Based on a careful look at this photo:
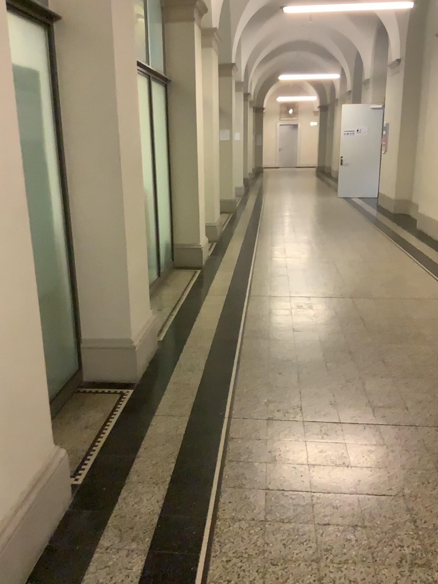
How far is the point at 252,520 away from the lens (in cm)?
215

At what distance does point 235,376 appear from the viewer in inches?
136

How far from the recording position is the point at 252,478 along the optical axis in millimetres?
2408

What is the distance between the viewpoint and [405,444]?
2.65 metres

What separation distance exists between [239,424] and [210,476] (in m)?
0.48

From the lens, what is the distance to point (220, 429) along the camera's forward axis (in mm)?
2817

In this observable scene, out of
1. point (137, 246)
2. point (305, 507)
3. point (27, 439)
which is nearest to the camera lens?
point (27, 439)

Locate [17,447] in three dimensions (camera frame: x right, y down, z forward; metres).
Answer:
(-0.71, 0.55, 1.86)

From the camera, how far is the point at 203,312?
4756 millimetres

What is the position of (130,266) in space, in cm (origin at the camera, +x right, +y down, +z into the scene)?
(-56, -16, 325)

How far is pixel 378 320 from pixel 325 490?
7.98 feet

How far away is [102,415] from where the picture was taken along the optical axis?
2989 mm

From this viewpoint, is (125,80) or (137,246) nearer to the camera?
(125,80)

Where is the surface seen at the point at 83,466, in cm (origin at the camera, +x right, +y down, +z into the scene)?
(-62, 80, 242)

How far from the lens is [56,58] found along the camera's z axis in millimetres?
2933

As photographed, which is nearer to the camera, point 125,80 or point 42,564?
point 42,564

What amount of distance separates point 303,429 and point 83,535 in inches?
49.0

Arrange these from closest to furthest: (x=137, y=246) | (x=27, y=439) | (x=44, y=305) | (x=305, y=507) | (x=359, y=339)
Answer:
(x=27, y=439)
(x=305, y=507)
(x=44, y=305)
(x=137, y=246)
(x=359, y=339)

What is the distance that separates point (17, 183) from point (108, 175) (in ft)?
4.42

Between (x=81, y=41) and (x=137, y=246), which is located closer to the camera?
(x=81, y=41)

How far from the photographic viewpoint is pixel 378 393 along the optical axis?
3.20 metres

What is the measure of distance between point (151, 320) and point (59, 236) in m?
1.68

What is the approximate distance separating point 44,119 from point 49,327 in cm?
112
